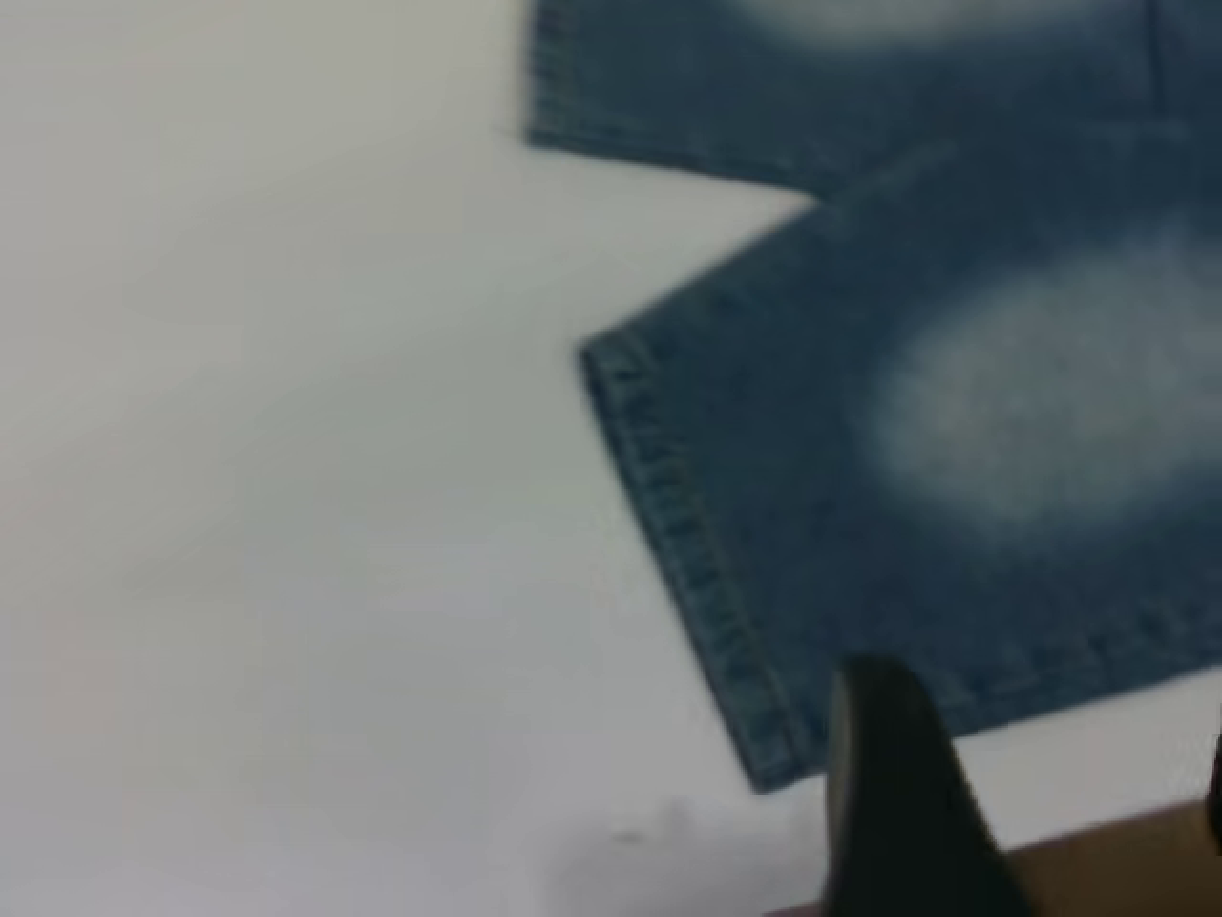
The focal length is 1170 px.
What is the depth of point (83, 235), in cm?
49.7
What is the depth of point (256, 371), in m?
0.466
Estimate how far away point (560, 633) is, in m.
0.418
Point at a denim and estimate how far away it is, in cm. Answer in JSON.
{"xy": [919, 434], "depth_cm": 42.7}
